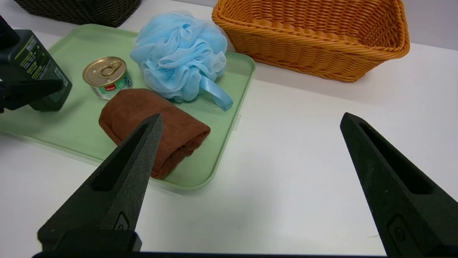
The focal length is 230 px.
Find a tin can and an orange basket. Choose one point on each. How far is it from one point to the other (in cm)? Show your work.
Tin can: at (105, 73), depth ≈ 35.2 cm
Orange basket: at (360, 31), depth ≈ 44.3 cm
Difference in the image plane ≈ 45.1 cm
Depth difference = 44.3 - 35.2 = 9.1 cm
Total distance = sqrt(difference in the image plane^2 + depth difference^2) = sqrt(45.1^2 + 9.1^2) = 46.0 cm
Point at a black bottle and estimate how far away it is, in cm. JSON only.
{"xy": [27, 63], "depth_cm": 29.4}
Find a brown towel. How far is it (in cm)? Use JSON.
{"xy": [137, 103], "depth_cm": 29.0}
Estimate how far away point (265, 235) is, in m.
0.257
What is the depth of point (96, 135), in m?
0.329
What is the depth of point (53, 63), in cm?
33.9
